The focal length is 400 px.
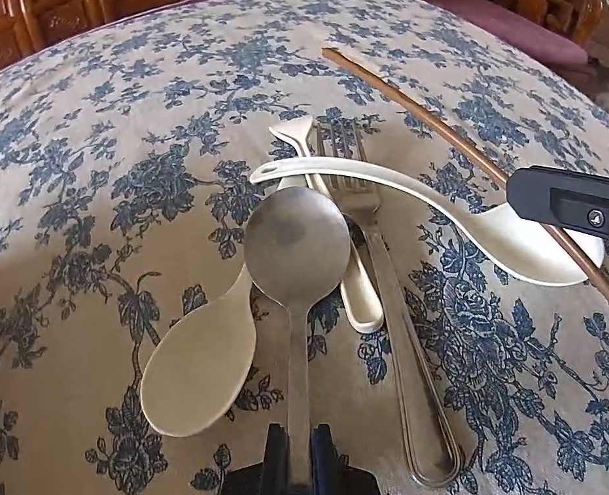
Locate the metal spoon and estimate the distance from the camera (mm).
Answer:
(297, 259), 156 mm

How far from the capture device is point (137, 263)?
17.2 cm

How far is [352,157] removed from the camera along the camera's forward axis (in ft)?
0.729

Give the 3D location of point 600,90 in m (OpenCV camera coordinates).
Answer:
(1.130, -0.695, 1.178)

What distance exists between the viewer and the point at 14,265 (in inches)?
6.95

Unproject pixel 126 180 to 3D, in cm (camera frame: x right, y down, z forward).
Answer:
(-10.0, -4.2, 21.3)

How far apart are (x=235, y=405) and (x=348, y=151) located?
0.154m

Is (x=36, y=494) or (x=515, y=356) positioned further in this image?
(x=515, y=356)

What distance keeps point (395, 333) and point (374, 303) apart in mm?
14

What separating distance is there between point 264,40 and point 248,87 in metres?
0.118

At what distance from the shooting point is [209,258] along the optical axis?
0.173 meters

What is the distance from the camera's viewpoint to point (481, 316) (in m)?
0.153

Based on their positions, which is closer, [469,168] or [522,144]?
[469,168]

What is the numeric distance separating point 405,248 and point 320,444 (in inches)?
4.08

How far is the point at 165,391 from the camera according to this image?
0.115m

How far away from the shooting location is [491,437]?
0.119 m

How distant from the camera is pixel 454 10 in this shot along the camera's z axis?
2.725 ft

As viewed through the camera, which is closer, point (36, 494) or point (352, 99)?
point (36, 494)
